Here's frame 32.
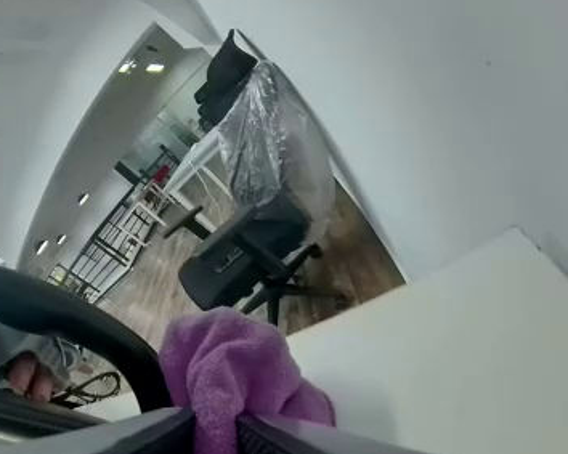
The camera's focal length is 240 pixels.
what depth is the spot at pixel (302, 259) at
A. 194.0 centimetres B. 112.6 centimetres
B.

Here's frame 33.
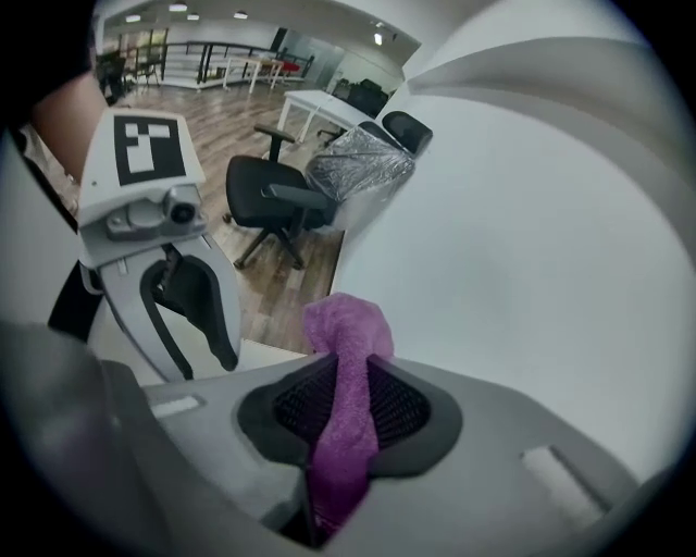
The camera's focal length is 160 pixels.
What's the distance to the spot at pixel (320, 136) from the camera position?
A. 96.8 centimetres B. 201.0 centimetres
B.

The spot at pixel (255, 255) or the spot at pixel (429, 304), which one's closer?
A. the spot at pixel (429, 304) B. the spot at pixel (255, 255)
A.

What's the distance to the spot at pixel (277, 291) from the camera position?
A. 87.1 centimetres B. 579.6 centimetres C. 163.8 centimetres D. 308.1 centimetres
A.

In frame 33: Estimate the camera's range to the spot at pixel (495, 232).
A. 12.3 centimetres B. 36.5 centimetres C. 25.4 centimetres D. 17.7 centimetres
C.

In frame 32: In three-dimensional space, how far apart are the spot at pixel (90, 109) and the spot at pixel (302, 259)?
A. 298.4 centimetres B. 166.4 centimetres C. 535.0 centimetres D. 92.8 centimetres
A.

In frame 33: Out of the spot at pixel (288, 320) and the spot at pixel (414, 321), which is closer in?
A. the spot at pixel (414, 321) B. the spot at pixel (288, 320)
A.

